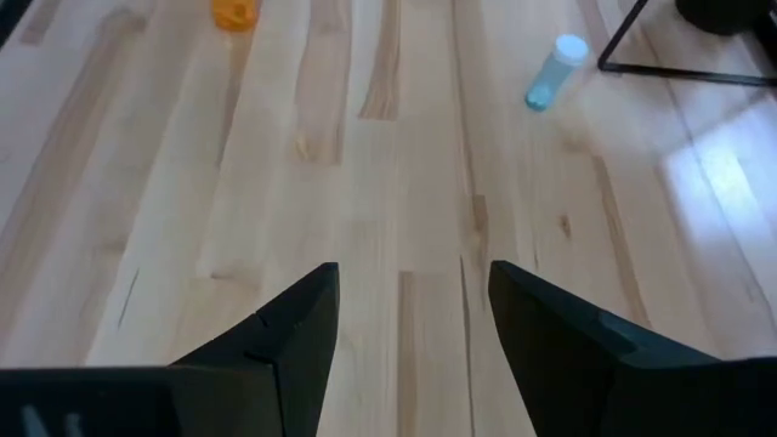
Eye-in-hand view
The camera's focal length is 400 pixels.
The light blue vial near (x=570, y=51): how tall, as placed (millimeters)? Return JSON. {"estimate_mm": 62}
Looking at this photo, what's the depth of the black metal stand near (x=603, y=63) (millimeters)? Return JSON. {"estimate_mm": 378}
